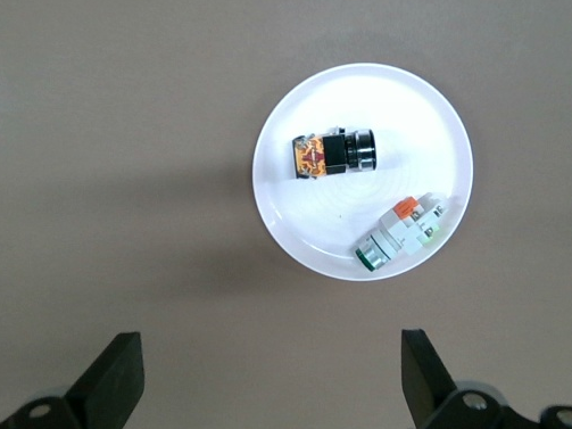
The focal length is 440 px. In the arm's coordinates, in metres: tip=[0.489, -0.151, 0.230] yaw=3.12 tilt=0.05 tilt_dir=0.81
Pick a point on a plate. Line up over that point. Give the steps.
Plate: pixel (316, 219)
Where the gripper would land: (294, 207)
Offset right in the picture ~ 0.020 m
Offset up in the picture ~ -0.012 m
Picture right, in the arm's axes = (cos(yaw), sin(yaw)) = (cos(3.12), sin(3.12)) = (-1.000, 0.022)
Picture up, in the arm's axes = (-sin(yaw), cos(yaw)) = (-0.022, -1.000)
Move = offset right * picture right + offset up * picture up = 0.020 * (-1.000, 0.022) + (-0.012) * (-0.022, -1.000) = (-0.020, 0.012) m
New position = tip + move = (0.489, -0.151) + (-0.020, 0.012) = (0.469, -0.139) m
Distance to move = sqrt((-0.020)**2 + 0.012**2) = 0.023 m
Already lined up (within 0.02 m)? 0.023 >= 0.02, so no
